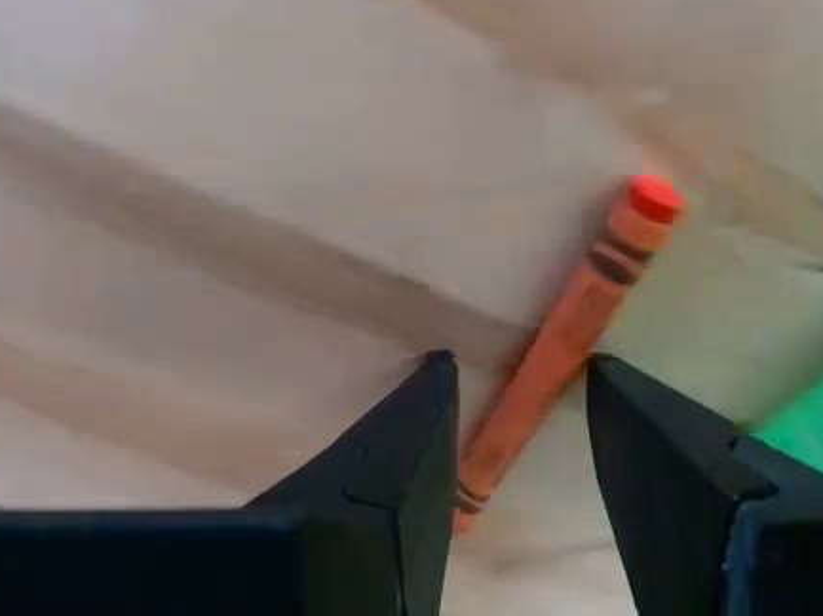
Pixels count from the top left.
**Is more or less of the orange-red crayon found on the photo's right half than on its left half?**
More.

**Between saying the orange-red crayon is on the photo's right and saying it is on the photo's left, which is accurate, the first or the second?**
The first.

